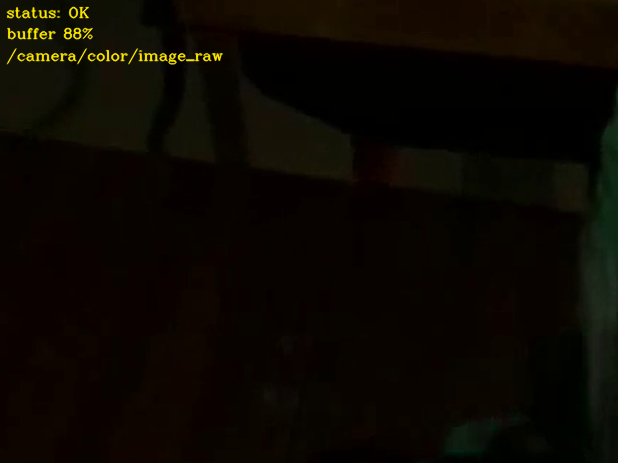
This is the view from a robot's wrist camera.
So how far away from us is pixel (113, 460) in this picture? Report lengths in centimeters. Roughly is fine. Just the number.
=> 33
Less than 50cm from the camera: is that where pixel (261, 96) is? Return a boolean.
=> true
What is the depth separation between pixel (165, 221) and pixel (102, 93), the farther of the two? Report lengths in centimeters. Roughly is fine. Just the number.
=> 112
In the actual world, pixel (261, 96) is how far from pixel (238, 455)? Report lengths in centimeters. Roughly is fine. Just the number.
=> 16
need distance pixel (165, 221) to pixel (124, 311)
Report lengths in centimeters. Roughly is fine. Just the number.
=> 4
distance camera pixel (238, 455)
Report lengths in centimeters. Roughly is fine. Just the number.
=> 33
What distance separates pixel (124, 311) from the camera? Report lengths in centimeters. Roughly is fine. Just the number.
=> 36
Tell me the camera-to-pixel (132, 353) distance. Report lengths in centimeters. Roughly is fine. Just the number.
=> 35
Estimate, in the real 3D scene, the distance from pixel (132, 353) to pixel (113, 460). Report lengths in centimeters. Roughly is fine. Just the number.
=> 4
